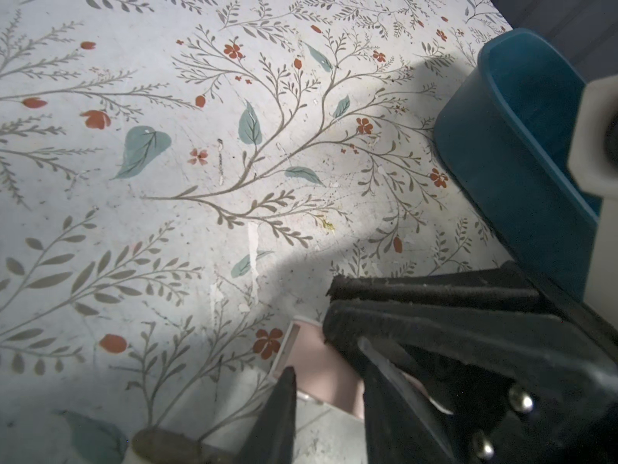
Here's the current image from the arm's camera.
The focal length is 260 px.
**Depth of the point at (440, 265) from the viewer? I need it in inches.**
7.1 in.

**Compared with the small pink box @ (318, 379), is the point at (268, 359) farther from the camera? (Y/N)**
Y.

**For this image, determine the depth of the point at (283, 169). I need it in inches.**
6.6 in.

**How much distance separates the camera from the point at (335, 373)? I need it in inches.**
4.1 in.

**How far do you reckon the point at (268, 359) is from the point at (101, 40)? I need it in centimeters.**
19.1 cm.

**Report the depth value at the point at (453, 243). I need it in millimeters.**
193 mm.

